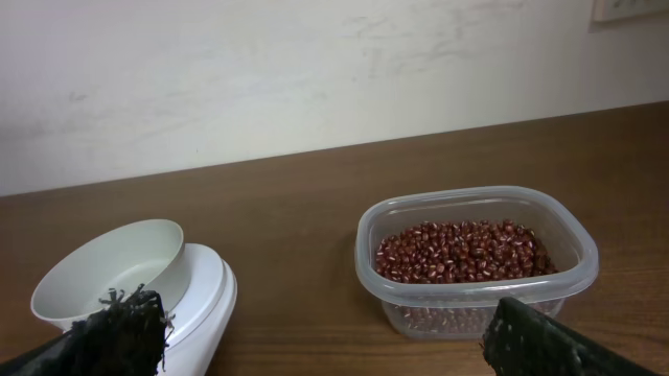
### Out of the spot at pixel [427, 98] and the spot at pixel [287, 217], which one is the farther away?
It would be the spot at pixel [427, 98].

### Estimate the camera's range to the spot at pixel [524, 284]. Give it in cm. No need to be exact.
21 centimetres or so.

### Is the spot at pixel [598, 147] in excess of 110 centimetres from the lens? True or false?
false

